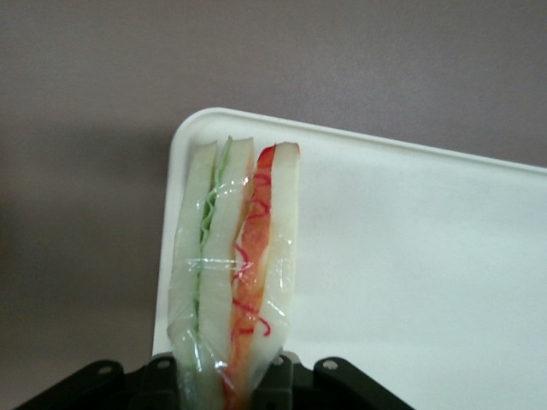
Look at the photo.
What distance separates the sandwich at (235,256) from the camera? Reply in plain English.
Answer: From the lens, the sandwich at (235,256) is about 14.0 centimeters away.
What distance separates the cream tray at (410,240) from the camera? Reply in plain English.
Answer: From the lens, the cream tray at (410,240) is about 25.6 centimeters away.
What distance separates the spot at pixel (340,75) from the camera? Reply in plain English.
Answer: From the lens, the spot at pixel (340,75) is about 22.8 centimeters away.
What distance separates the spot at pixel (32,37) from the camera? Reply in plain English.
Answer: From the lens, the spot at pixel (32,37) is about 22.5 centimeters away.
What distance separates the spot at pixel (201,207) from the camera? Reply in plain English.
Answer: From the lens, the spot at pixel (201,207) is about 15.5 centimeters away.
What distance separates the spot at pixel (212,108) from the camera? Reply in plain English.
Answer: From the lens, the spot at pixel (212,108) is about 23.3 centimeters away.
